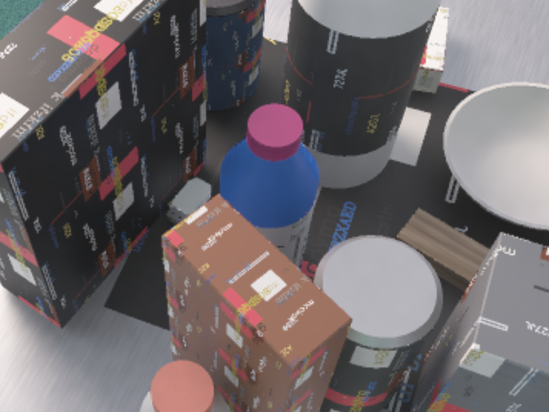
The distance from the surface at (422,317) to the plug at (188,200) is 0.220 metres.
The plug at (188,200) sits 0.583 metres from the camera.
The camera's distance to the box at (251,329) comes out to 0.348 metres.
Checking the surface at (422,317) against the surface at (185,196), the farther from the camera turns out to be the surface at (185,196).
